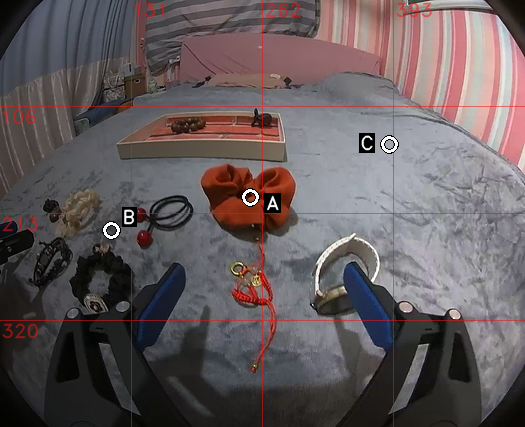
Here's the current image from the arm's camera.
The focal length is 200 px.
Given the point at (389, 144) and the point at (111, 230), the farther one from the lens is the point at (389, 144).
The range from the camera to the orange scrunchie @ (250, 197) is 197 millimeters.
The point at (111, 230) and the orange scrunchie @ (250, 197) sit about 163 millimeters from each other.
